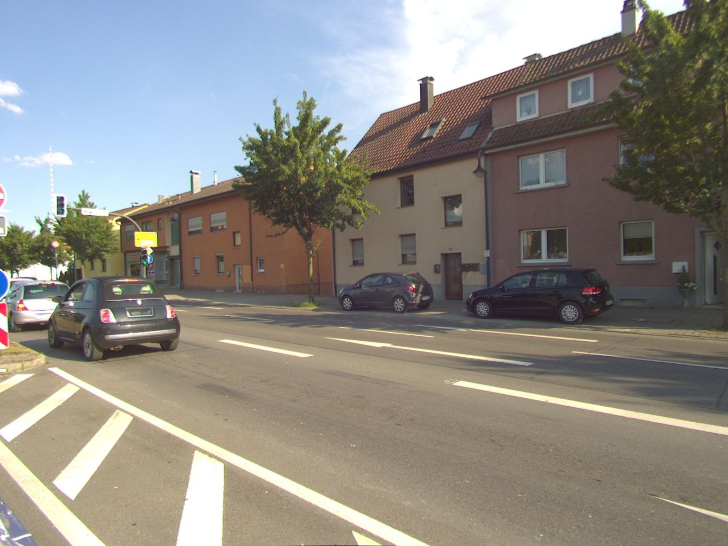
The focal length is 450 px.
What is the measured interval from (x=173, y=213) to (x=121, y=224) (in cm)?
1004

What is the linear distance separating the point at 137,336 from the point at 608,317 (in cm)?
1221

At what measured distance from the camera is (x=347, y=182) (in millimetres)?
18179

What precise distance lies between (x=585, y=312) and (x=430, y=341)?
195 inches

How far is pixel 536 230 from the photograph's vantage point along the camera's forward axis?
56.9 ft

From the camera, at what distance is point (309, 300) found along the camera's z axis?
24.2 metres

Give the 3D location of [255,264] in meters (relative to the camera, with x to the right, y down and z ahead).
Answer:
(-7.38, -0.57, 30.32)

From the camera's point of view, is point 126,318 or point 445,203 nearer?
point 126,318

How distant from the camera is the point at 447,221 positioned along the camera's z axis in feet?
66.6

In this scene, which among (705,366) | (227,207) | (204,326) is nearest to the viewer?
(705,366)

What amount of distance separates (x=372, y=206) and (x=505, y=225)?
5.31 metres

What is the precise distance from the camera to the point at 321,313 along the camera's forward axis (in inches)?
706

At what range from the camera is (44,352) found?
8876 millimetres

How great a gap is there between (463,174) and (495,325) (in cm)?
817

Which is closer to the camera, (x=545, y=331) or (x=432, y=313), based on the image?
(x=545, y=331)

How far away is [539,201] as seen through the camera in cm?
1704

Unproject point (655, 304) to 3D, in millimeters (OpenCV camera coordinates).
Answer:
(9104, 948, 14624)

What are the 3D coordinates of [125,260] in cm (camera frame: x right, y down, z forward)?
(-2423, -127, 4503)

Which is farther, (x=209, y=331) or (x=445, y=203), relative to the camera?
(x=445, y=203)

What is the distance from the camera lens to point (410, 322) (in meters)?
14.0

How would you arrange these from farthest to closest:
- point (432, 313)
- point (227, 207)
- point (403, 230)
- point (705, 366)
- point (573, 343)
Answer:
1. point (227, 207)
2. point (403, 230)
3. point (432, 313)
4. point (573, 343)
5. point (705, 366)

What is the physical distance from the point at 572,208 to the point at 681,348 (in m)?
8.30

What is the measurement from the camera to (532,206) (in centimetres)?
1721
